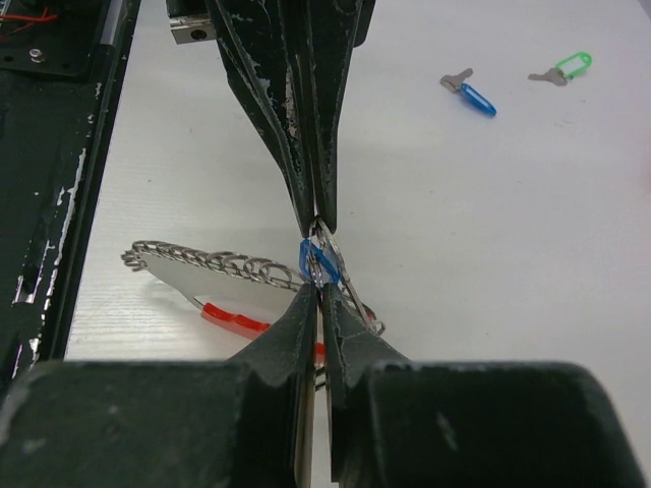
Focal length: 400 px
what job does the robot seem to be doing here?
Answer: it seems to be handling a looped wire item with two grippers over a white table.
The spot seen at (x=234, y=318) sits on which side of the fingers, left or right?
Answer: Left
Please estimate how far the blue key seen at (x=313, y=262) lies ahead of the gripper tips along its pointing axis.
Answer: Approx. 6mm
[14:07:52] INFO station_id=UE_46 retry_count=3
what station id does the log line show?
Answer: the log line shows station id UE_46.
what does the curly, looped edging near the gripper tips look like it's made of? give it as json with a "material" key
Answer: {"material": "metal"}
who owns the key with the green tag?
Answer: can't tell from the photo
